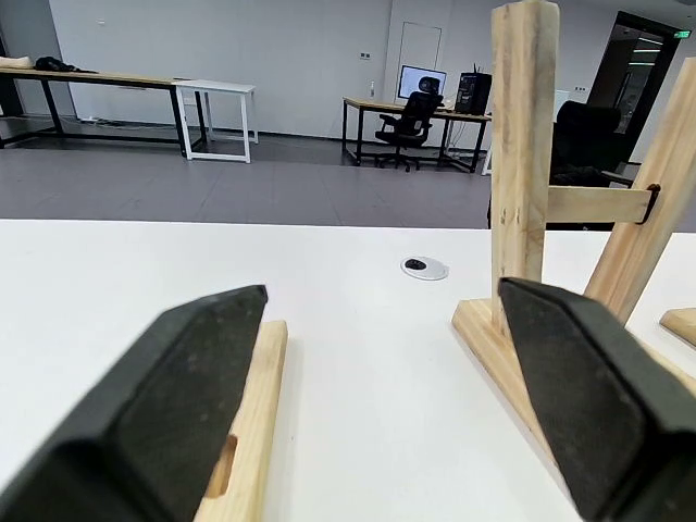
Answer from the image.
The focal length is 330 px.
[request] Depth to point <239, 494>, please. Use centimeters. Number only.
[reply] 16.6
[request] Estimate the camera's range to the loose slotted leg located at <259, 413>. Use centimeters. Number only.
[reply] 20.9
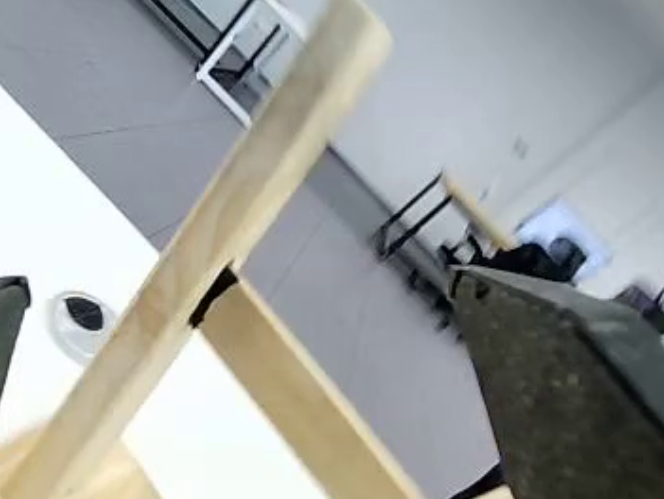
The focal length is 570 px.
[request] Depth to point <36, 496>, please. Use centimeters. Number only.
[reply] 23.0
[request] Estimate the camera's range to point <233, 326>. Use centimeters. Number only.
[reply] 21.0
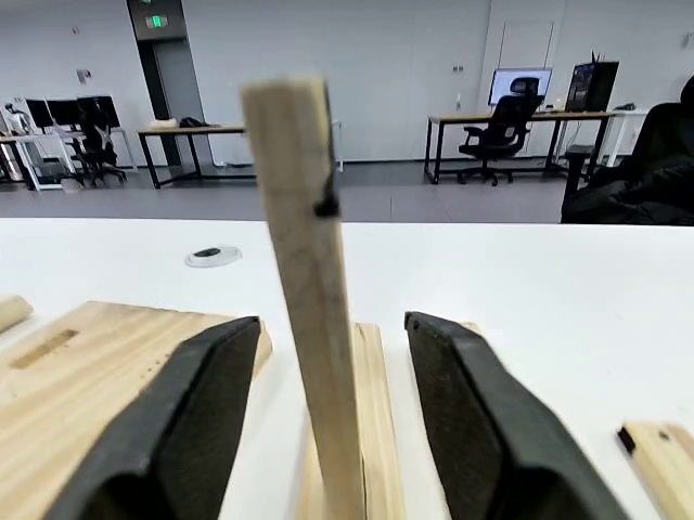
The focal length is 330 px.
[request] Depth to the thin wooden stick located at <308, 303>, please. Use centimeters. Number only.
[reply] 6.3
[request] Estimate the camera's range to point <25, 324>. Use centimeters. Number only.
[reply] 28.4
